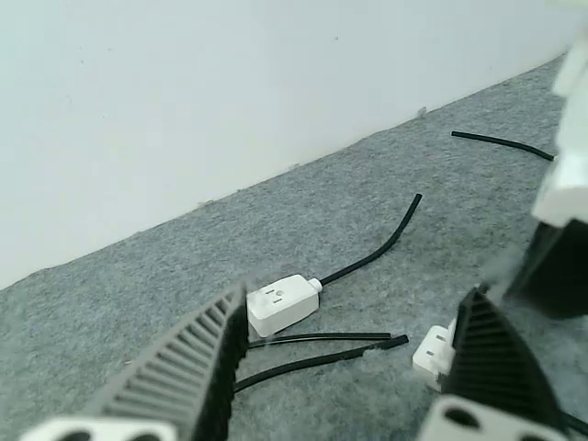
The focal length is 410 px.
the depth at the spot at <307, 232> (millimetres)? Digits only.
391
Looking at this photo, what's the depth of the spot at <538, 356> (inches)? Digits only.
9.1
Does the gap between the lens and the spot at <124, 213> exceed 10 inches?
yes
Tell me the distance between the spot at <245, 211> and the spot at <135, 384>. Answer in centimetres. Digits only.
37.6
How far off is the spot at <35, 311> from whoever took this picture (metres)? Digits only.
0.401
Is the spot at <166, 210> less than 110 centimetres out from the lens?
yes
